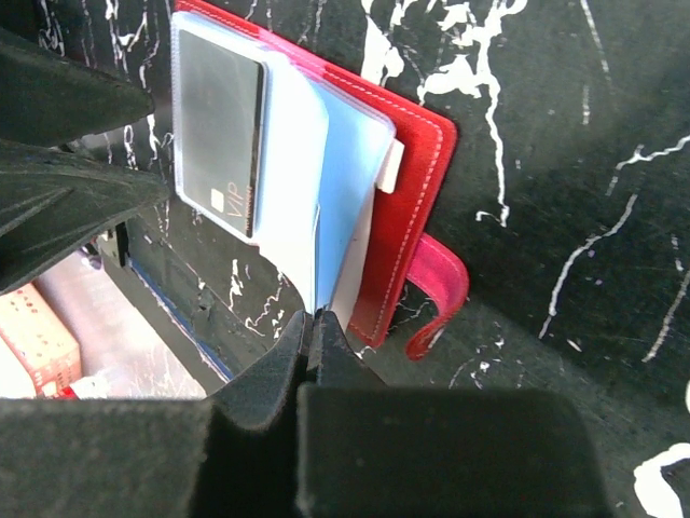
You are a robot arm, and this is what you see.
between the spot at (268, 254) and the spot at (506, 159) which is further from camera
The spot at (268, 254).
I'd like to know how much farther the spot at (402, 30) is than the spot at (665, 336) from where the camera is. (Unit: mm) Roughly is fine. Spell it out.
Twenty-three millimetres.
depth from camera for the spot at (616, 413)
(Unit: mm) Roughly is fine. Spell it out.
One hundred forty-four millimetres.
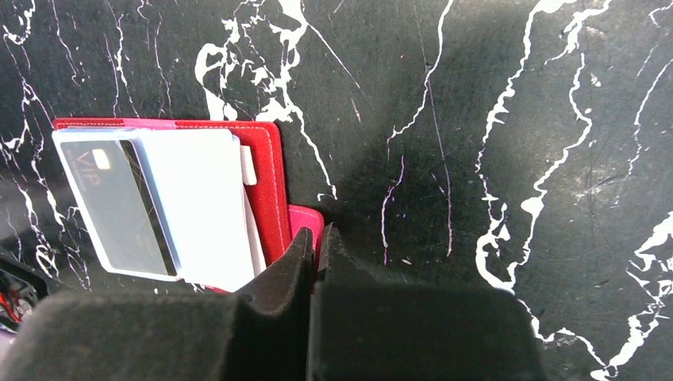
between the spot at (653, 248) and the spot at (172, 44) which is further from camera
The spot at (172, 44).
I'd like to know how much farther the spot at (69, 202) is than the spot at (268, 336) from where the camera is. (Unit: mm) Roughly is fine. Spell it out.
One hundred ninety-nine millimetres.
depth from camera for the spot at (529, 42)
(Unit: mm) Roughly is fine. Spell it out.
One hundred eight millimetres.
